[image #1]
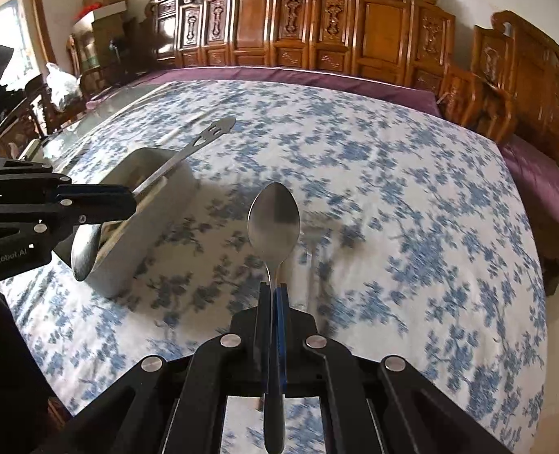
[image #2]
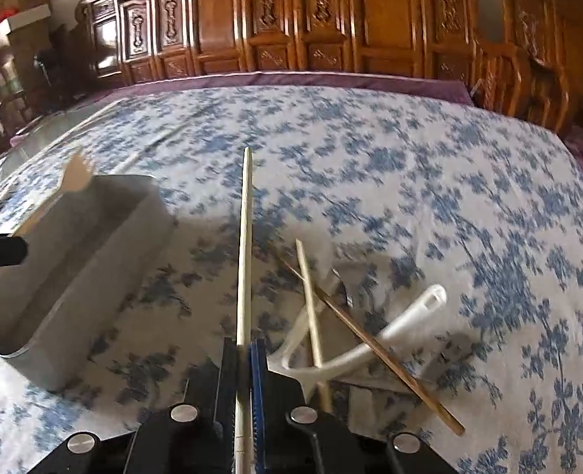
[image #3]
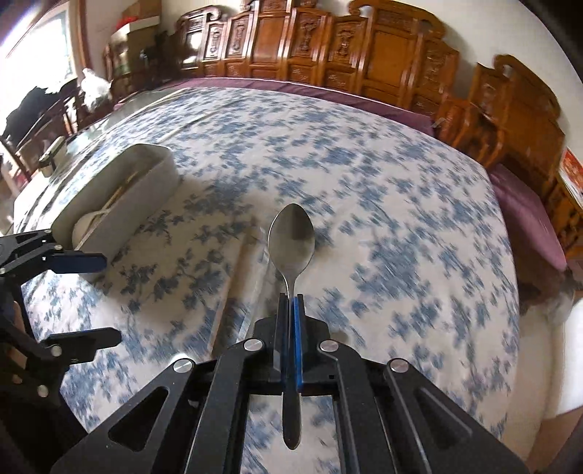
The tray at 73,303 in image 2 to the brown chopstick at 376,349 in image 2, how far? 203mm
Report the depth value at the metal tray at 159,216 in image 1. 274mm
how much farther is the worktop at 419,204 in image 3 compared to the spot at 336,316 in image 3 94mm
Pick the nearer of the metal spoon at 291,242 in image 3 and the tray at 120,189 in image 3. The metal spoon
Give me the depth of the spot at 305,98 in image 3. 526mm
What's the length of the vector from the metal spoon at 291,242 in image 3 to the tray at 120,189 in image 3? 323mm
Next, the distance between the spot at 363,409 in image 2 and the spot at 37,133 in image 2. 1067mm
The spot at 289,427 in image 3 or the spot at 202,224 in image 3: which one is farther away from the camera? The spot at 202,224 in image 3
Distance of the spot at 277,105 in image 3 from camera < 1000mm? Yes
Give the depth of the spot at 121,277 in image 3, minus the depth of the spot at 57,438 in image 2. 52mm
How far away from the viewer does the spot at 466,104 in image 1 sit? 535mm
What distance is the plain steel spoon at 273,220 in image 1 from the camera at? 135mm
